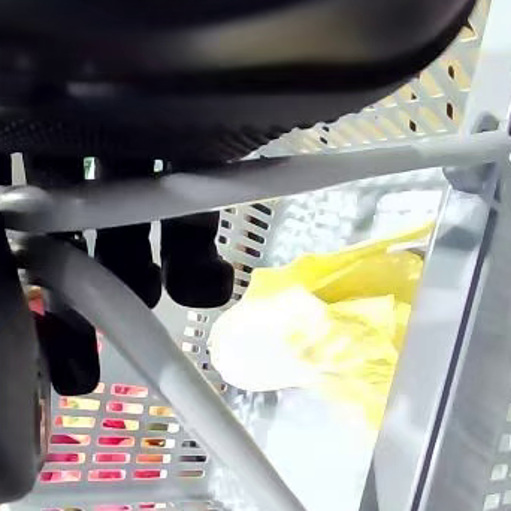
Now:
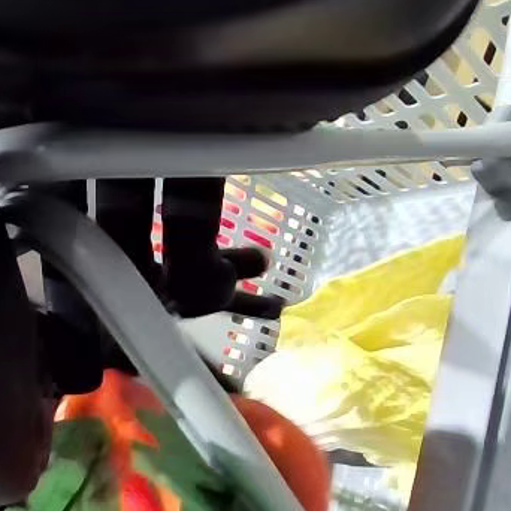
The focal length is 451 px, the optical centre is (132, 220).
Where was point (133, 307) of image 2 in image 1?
moved
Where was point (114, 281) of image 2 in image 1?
moved
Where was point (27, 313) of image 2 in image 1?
on the gripper
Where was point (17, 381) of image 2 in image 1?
on the gripper
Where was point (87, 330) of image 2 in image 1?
on the gripper
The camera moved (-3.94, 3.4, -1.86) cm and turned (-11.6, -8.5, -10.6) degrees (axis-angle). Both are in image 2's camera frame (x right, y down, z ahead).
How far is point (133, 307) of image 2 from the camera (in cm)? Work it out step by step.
In image 1: it moved, so can't triangulate
Depth by eye ≈ 7.6 cm
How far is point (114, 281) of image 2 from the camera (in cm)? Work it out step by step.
In image 1: it moved, so can't triangulate
Depth by eye ≈ 7.5 cm
